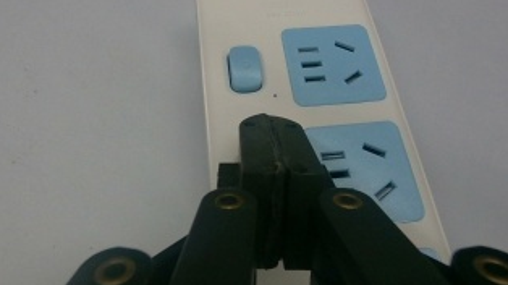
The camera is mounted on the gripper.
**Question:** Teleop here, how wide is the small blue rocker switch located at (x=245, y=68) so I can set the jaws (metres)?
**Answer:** The small blue rocker switch located at (x=245, y=68) measures 0.012 metres across.

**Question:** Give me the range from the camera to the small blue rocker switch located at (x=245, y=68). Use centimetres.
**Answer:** Seen from the camera, the small blue rocker switch located at (x=245, y=68) lies at a depth of 12.6 centimetres.

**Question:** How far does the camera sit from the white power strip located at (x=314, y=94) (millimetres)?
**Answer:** The distance from the camera to the white power strip located at (x=314, y=94) is 125 millimetres.

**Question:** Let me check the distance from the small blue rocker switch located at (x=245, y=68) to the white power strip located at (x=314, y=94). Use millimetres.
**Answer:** Going straight from the small blue rocker switch located at (x=245, y=68) to the white power strip located at (x=314, y=94) covers 26 millimetres.

